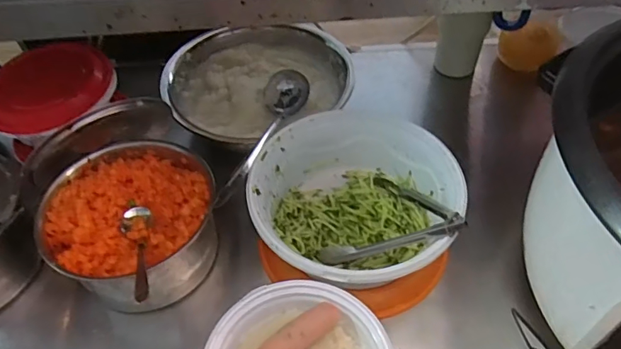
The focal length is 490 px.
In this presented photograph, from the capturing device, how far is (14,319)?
0.60 metres

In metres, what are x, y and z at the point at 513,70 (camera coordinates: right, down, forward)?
(0.369, -0.188, 0.886)

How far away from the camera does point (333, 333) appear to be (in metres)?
0.47

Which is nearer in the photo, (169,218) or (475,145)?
(169,218)

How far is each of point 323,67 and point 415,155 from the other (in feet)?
0.76

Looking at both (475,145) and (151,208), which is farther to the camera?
(475,145)

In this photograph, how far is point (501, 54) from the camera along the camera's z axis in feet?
2.89

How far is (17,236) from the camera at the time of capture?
1.953 ft

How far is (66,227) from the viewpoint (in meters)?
0.54

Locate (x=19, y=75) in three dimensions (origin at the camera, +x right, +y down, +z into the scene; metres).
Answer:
(-0.379, -0.128, 0.635)

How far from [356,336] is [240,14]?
13.47 inches

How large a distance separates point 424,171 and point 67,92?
47.4 centimetres

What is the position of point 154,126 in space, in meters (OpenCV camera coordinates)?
(-0.222, -0.068, 0.694)

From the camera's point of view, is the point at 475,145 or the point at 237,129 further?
the point at 475,145

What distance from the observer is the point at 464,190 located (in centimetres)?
54.9

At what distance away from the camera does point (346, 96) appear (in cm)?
72.5

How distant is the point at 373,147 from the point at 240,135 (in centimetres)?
18.6

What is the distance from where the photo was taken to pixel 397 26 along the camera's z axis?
1029 millimetres

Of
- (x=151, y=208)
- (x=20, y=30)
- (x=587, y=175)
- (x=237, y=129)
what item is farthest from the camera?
(x=237, y=129)

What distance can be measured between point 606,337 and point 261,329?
297mm

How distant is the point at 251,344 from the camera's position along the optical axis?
46.9 cm

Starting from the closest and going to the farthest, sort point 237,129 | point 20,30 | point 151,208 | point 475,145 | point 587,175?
point 587,175 → point 20,30 → point 151,208 → point 237,129 → point 475,145

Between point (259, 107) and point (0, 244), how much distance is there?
37.0 cm
